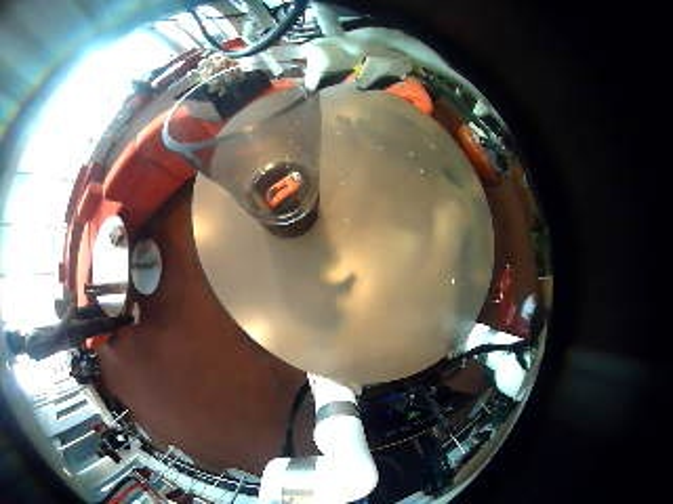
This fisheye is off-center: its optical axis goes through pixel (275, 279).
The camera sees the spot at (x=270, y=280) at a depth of 31.9 centimeters.
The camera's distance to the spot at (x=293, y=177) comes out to 12.8 centimeters.
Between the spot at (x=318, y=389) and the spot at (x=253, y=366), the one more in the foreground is the spot at (x=318, y=389).
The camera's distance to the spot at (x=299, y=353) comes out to 31.2 centimeters.
